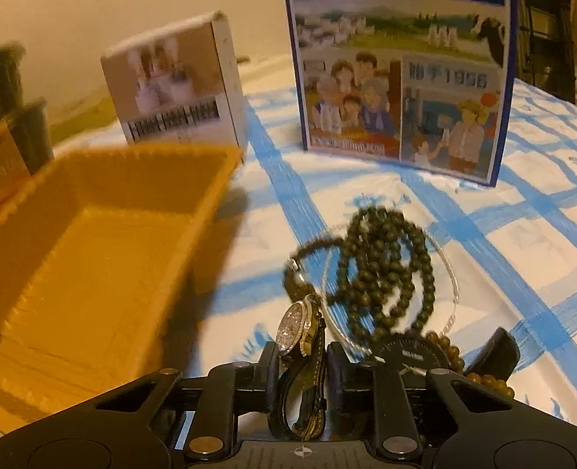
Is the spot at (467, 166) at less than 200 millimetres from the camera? No
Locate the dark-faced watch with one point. (410, 354)
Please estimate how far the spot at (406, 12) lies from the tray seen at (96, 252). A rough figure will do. 359 millimetres
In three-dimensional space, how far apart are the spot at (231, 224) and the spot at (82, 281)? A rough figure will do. 145 millimetres
